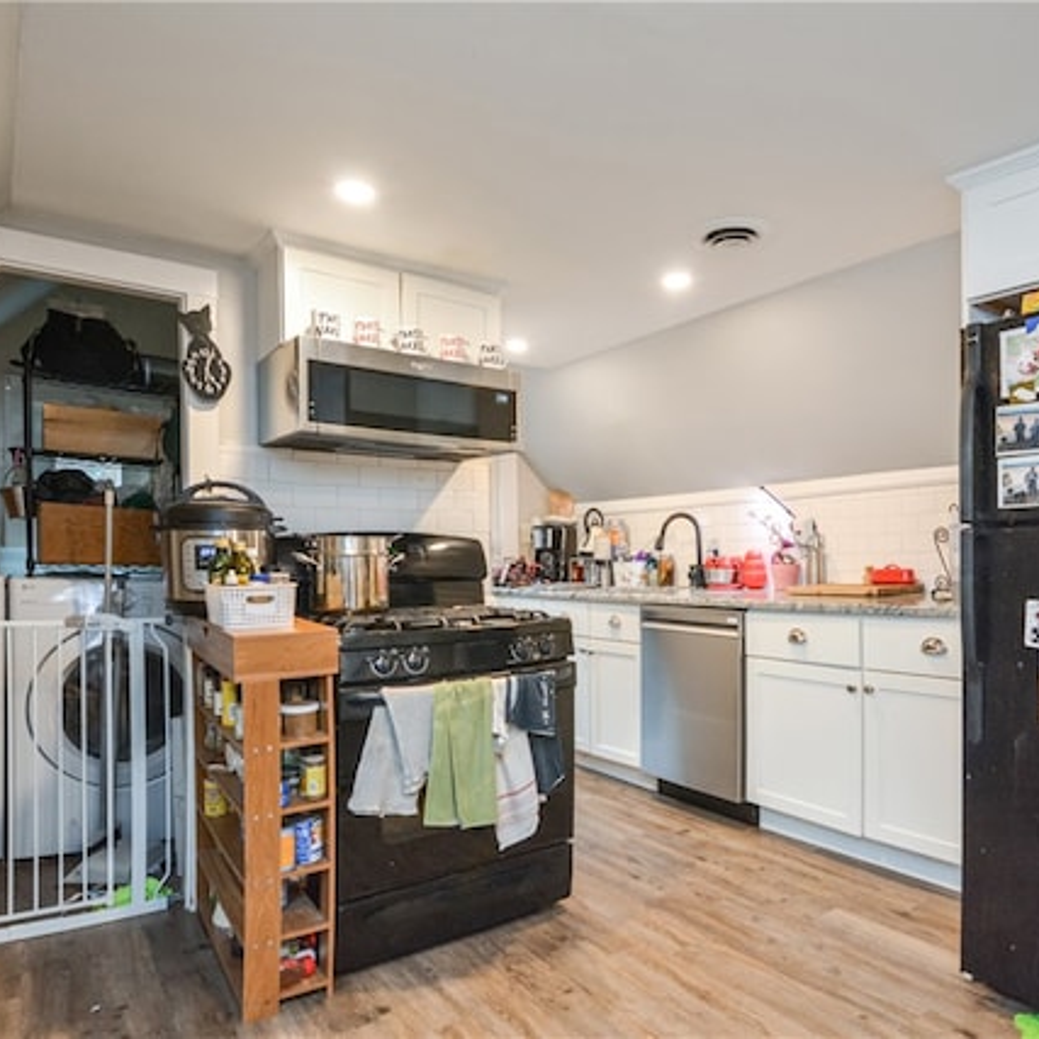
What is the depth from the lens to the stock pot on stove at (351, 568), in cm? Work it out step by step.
Edge pixels: (298, 557), (392, 557)
Physical size across the line of sight ≈ 31.0 cm
Size in the image = 392 - 298 = 94 px
Focal length ≈ 780 px
Depth = focal length × physical size / size in the image = 780 × 31.0 / 94 = 257.2 cm
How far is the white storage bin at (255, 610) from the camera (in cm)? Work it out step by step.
Edge pixels: (206, 606), (295, 606)
Physical size across the line of sight ≈ 21.4 cm
Size in the image = 295 - 206 = 89 px
Depth = focal length × physical size / size in the image = 780 × 21.4 / 89 = 187.6 cm
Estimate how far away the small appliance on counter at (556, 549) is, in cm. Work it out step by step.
Edge pixels: (554, 517), (554, 582)
Physical size across the line of sight ≈ 38.1 cm
Size in the image = 582 - 517 = 65 px
Depth = focal length × physical size / size in the image = 780 × 38.1 / 65 = 457.2 cm
